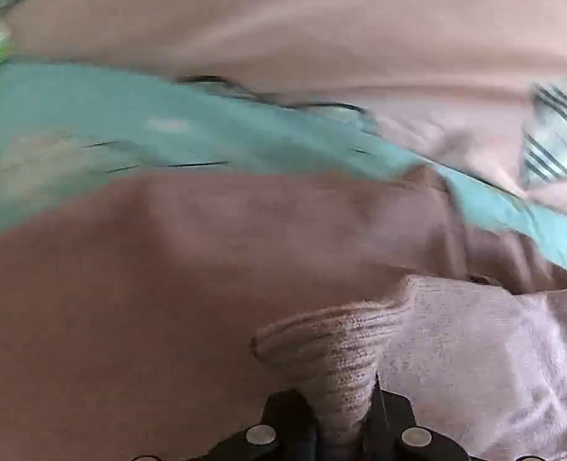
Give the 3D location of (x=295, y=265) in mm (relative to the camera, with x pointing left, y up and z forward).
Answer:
(-7, -21, 231)

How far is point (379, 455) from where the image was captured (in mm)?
71

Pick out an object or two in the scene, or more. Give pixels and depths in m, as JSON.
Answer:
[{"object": "mauve sweater", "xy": [99, 318], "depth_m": 0.179}]

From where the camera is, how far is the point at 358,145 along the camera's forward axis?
309 millimetres

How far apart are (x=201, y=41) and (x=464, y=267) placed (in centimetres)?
25.9

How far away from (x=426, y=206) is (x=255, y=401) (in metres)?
0.19

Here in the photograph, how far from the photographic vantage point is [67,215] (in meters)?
0.20

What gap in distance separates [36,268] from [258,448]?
16.9cm

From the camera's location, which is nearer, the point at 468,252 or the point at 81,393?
the point at 81,393

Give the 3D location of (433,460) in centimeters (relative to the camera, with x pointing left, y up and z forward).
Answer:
(-2.9, -4.7, 6.3)

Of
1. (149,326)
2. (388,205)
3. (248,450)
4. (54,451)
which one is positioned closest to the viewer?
(248,450)

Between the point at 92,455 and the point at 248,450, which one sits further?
the point at 92,455

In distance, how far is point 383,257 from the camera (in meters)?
0.26

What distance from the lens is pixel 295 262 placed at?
0.23 metres

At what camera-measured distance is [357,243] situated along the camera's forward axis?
0.829ft

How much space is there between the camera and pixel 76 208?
0.661ft

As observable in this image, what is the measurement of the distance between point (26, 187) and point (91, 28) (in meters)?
0.12

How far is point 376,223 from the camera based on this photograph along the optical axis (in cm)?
26.1
